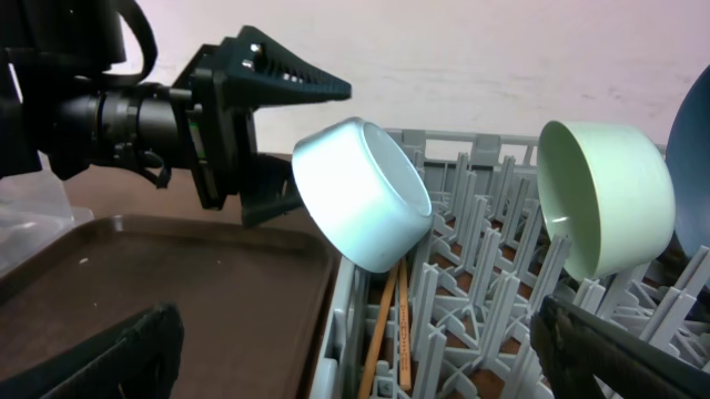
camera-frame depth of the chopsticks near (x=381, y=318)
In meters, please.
Estimated at 0.296 metres.
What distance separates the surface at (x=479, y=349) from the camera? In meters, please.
About 0.271 metres from the camera.
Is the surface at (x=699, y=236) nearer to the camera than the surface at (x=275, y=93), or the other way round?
Pretty sure it's the surface at (x=275, y=93).
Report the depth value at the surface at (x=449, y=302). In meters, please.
That's 0.309 metres.
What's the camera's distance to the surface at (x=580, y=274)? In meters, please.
The camera is 0.257 metres from the surface at (x=580, y=274).
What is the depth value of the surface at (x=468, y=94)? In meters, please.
0.544 metres from the camera.
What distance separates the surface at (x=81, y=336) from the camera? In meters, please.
0.290 metres, roughly.
